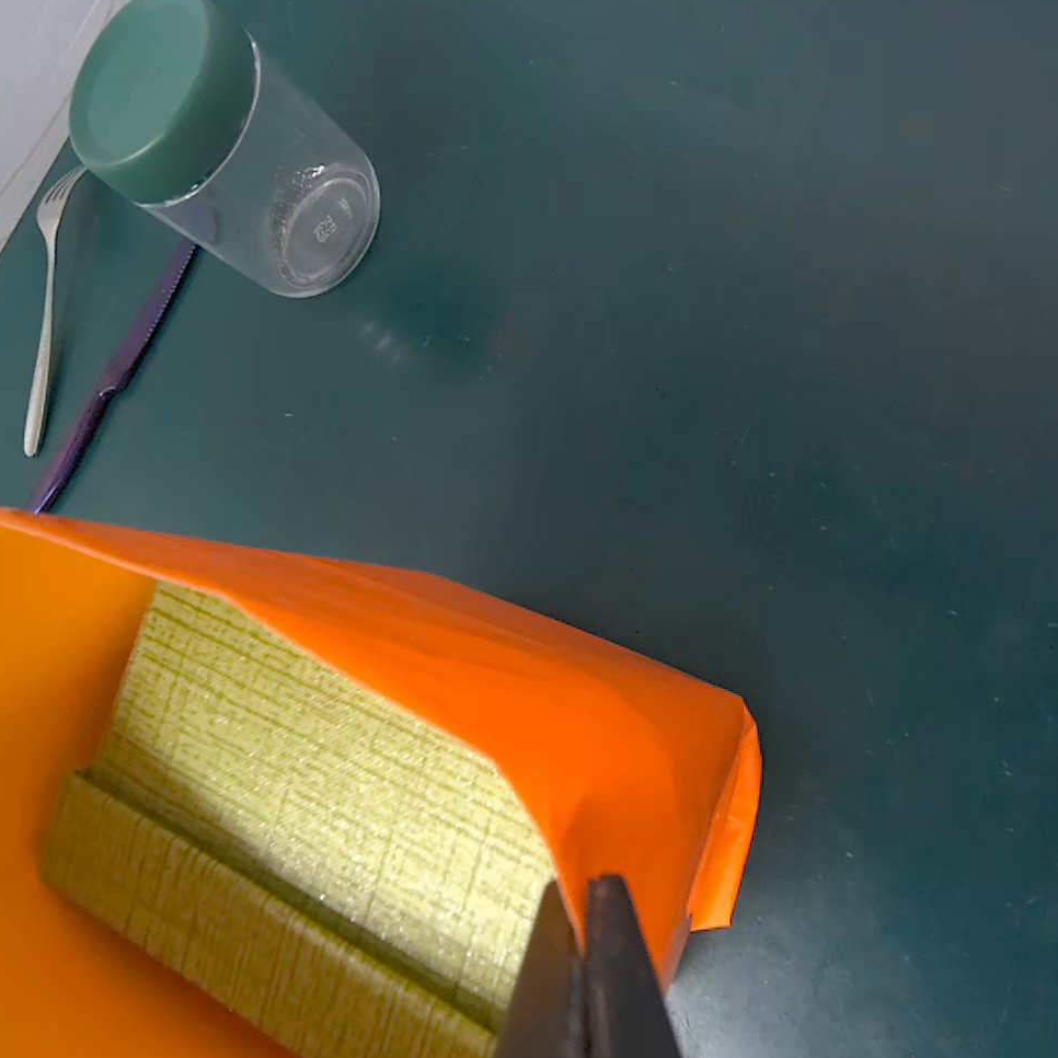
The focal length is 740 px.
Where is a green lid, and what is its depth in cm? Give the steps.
Position in the image: (165, 87)
Edge pixels: (96, 174), (228, 16)
Size in the image = √((228 - 96)² + (174 - 16)²) = 206 px
True size ≈ 8.0 cm
Depth = focal length · true size / size in the image = 740 · 8.0 / 206 = 28.7 cm
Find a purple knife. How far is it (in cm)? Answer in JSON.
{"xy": [128, 355], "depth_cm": 44.7}
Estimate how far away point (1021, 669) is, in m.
0.239
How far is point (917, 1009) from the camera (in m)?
0.228
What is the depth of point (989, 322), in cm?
26.7
